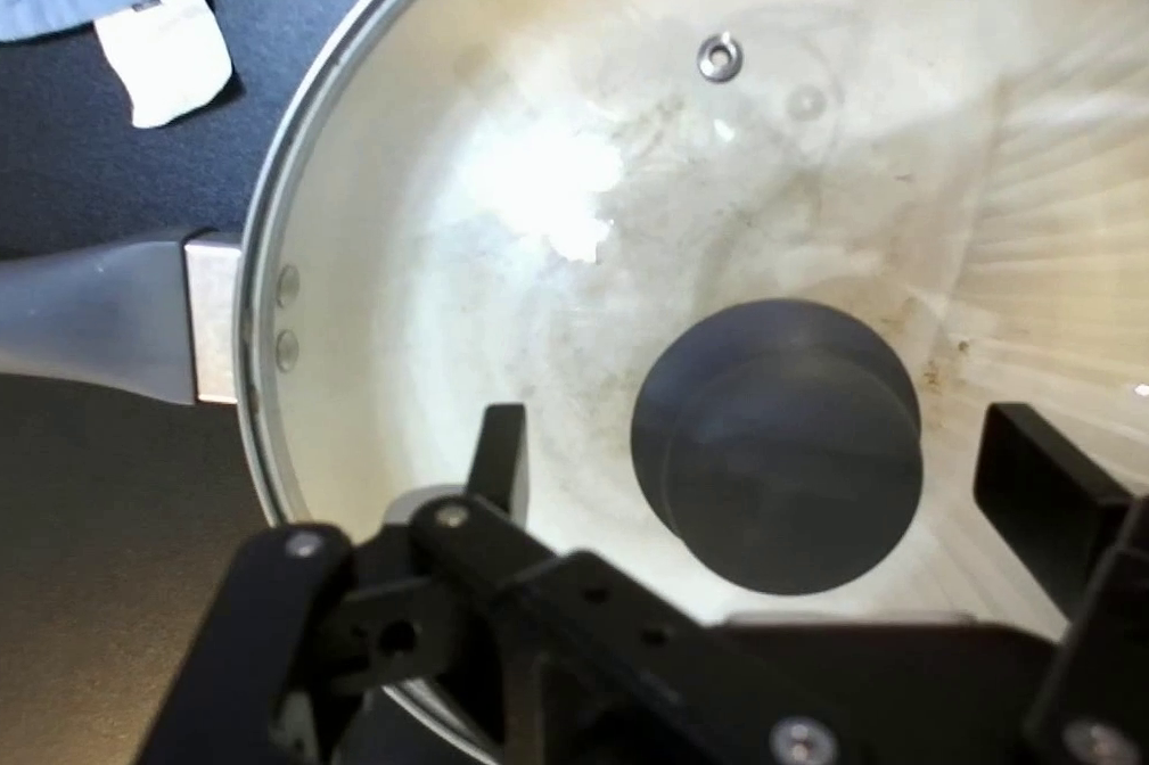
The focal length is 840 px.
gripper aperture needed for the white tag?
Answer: 1.4 in
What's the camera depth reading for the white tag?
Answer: 10.3 in
